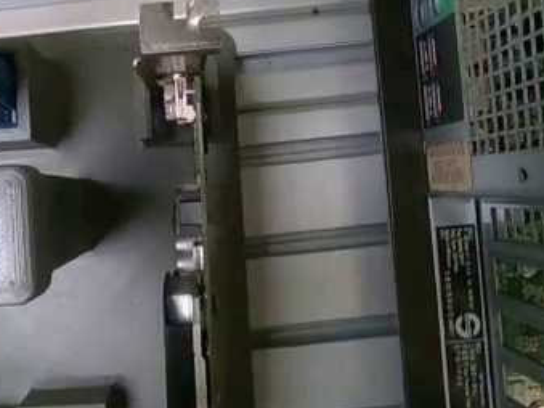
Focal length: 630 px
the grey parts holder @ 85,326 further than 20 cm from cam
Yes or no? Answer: Yes.
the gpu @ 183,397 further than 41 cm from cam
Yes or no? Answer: No.
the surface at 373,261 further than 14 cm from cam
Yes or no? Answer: Yes.
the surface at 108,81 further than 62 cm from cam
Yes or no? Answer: No.
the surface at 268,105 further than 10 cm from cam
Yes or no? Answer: Yes.
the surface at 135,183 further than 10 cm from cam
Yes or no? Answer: Yes.
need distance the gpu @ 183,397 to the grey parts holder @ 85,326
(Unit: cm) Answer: 8.2
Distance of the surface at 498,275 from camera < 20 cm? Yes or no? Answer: No.
